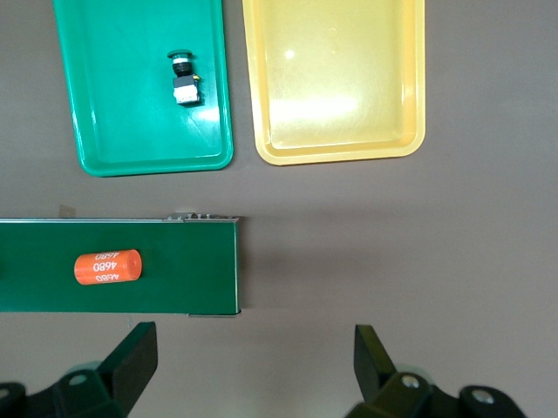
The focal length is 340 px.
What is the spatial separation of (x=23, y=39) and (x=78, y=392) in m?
0.649

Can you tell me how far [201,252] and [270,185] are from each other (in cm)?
15.5

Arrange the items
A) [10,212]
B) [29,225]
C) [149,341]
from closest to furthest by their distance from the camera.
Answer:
[149,341] → [29,225] → [10,212]

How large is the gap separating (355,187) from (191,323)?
14.92 inches

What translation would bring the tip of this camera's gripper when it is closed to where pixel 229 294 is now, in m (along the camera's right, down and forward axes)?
(-0.070, 0.073, 0.368)

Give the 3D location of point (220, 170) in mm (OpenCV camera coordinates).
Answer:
(-102, -67, 564)

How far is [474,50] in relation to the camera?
0.522 meters

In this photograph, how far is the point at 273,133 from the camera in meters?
0.552

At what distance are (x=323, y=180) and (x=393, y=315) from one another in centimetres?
27.3

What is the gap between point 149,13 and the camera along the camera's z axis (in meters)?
0.525

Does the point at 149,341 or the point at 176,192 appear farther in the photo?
the point at 176,192

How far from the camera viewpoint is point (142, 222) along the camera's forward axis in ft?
1.682

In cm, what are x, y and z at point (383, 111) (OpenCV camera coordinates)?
(16.4, -15.9, 54.2)

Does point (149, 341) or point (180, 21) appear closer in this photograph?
point (149, 341)

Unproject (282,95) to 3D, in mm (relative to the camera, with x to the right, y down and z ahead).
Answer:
(3, -185, 541)

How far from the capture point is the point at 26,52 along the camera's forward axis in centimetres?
53.9

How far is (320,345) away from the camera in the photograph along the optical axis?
61.1 cm

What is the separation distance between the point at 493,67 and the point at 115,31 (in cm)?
60.1

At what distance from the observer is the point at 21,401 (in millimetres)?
101

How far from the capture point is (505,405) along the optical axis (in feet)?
0.303

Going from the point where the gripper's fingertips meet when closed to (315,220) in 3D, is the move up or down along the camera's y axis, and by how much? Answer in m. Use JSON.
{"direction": "up", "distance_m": 0.042}

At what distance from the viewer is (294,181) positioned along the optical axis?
1.848 feet

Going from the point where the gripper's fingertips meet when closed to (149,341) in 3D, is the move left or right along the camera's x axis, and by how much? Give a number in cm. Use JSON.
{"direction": "left", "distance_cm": 4.5}

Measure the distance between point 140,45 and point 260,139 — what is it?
24.3 cm

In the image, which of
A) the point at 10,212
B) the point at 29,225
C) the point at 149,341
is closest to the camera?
the point at 149,341

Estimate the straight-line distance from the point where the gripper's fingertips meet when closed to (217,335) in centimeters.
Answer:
49.2

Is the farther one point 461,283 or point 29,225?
point 461,283
